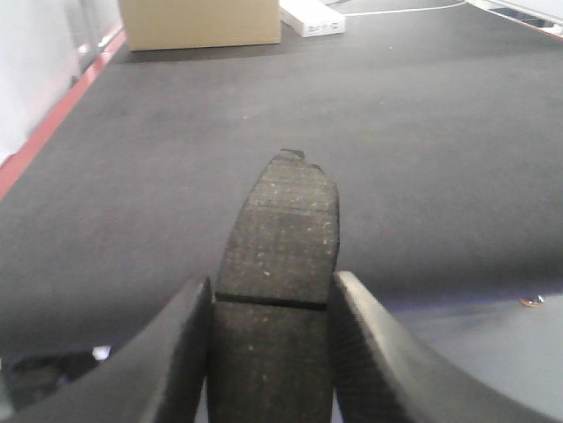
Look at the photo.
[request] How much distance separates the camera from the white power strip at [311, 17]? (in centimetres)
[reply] Its depth is about 133.8 cm.
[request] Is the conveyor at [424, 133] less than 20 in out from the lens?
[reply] No
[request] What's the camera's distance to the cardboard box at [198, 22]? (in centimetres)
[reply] It's about 122.0 cm away.
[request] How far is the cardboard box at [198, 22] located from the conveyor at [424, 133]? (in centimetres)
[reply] Around 78.7 cm, point to point.
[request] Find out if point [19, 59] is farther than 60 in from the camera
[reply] No
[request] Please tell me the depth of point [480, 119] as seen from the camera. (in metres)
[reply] I'd estimate 0.774 m.
